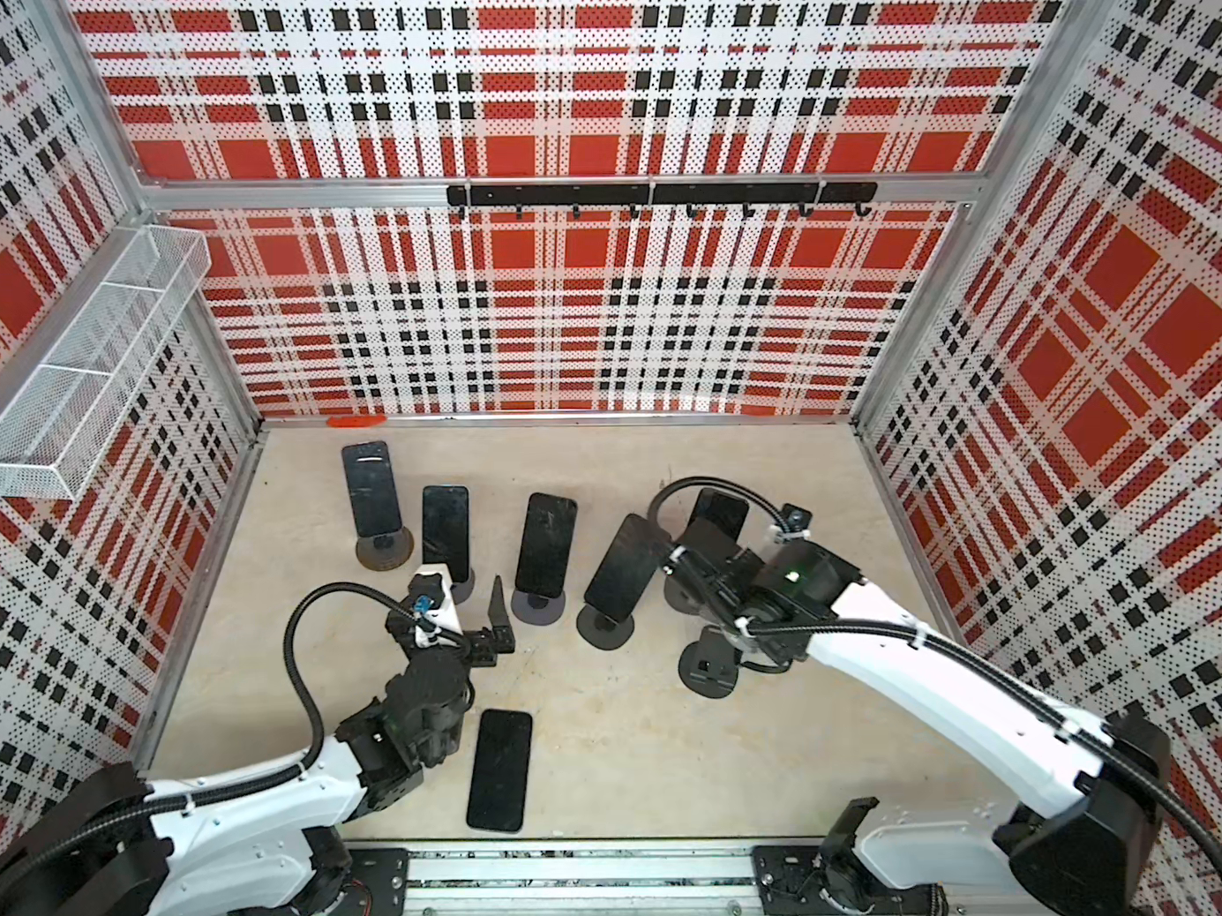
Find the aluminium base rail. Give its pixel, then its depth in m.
(470, 913), 0.740 m
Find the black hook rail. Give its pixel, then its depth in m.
(632, 194), 0.896 m
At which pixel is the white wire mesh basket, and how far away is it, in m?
(48, 445), 0.694 m
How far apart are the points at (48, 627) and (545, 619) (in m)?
0.625
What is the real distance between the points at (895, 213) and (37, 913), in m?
1.224
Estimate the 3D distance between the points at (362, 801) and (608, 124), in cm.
85.1
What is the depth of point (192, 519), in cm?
108.3
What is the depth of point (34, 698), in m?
0.735
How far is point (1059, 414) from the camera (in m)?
0.814
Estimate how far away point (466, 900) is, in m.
0.742
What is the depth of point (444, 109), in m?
0.843
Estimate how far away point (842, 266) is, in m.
1.031
